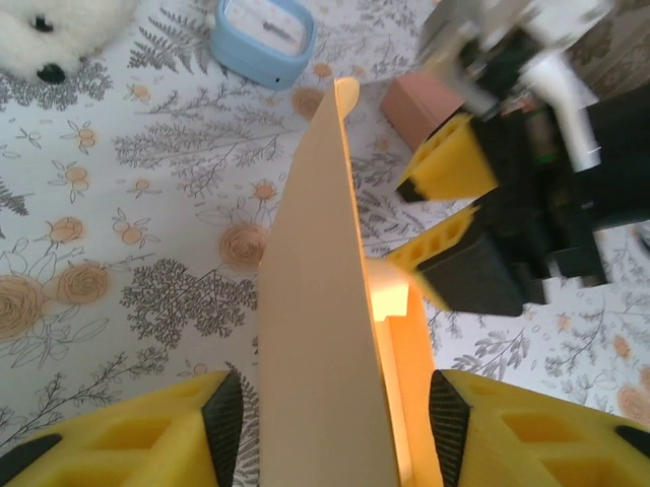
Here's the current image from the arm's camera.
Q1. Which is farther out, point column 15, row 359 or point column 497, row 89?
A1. Point column 15, row 359.

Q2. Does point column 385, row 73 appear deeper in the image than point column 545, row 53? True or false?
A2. True.

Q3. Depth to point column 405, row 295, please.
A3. 27.3 cm.

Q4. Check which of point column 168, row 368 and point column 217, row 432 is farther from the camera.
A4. Point column 168, row 368.

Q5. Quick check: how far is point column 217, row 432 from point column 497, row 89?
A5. 13.7 cm.

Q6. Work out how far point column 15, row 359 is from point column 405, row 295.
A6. 23.4 cm.

